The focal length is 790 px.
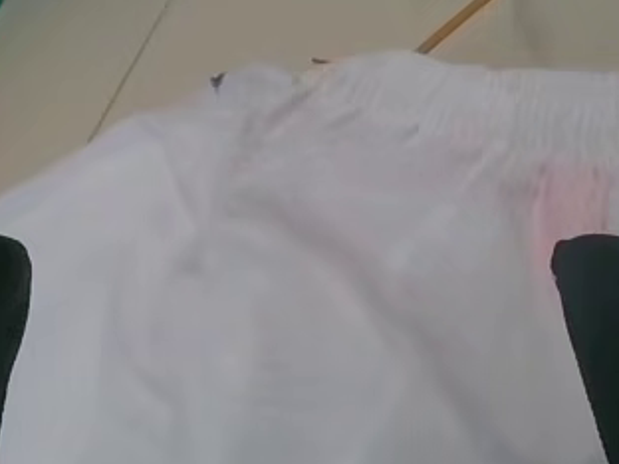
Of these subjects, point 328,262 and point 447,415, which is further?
point 328,262

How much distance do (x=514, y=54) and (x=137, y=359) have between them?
18.2 cm

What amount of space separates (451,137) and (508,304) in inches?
3.17

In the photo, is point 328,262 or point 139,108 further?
point 139,108

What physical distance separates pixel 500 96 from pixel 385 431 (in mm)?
139

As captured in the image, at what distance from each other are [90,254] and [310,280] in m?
0.11

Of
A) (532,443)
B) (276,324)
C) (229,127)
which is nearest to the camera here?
(532,443)

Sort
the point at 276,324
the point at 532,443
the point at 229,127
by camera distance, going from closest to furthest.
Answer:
the point at 532,443, the point at 276,324, the point at 229,127

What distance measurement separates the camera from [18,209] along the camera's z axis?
1.171 feet

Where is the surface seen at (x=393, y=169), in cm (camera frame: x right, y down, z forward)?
(2.9, -2.2, 27.9)

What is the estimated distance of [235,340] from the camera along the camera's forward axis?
0.24 m

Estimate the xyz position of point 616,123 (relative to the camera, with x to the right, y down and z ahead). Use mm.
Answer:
(97, -35, 258)

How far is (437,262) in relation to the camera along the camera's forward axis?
0.24 m

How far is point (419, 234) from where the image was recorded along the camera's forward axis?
250mm

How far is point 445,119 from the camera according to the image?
0.29 metres

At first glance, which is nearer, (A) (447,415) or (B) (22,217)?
(A) (447,415)

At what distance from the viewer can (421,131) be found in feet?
0.95

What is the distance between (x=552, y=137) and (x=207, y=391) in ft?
0.45

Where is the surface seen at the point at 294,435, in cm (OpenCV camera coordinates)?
(-0.4, 5.5, 21.4)

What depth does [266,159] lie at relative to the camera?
0.31 meters

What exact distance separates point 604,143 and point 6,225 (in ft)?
0.83

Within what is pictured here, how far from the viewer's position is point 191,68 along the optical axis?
0.41m

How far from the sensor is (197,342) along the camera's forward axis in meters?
0.25
